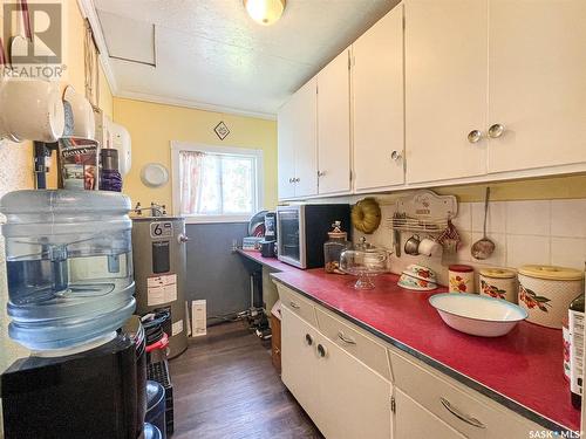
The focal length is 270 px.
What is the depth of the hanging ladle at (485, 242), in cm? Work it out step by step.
Edge pixels: (490, 188), (473, 257)
Physical size ≈ 31.9 cm
Size in the image = √((490 − 473)² + (257 − 188)²) = 71 px
Depth = focal length × physical size / size in the image = 270 × 31.9 / 71 = 121.3 cm
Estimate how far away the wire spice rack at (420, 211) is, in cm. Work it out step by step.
Edge pixels: (383, 206), (458, 212)
Physical size ≈ 41.1 cm
Size in the image = √((458 − 383)² + (212 − 206)²) = 75 px
Depth = focal length × physical size / size in the image = 270 × 41.1 / 75 = 148.0 cm
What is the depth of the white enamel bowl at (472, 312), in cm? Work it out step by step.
Edge pixels: (428, 299), (525, 318)
Physical size ≈ 34.6 cm
Size in the image = √((525 − 428)² + (318 − 299)²) = 99 px
Depth = focal length × physical size / size in the image = 270 × 34.6 / 99 = 94.4 cm
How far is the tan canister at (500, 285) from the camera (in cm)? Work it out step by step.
Edge pixels: (477, 285), (517, 285)
Physical size ≈ 16.0 cm
Size in the image = 517 − 477 = 40 px
Depth = focal length × physical size / size in the image = 270 × 16.0 / 40 = 108.0 cm
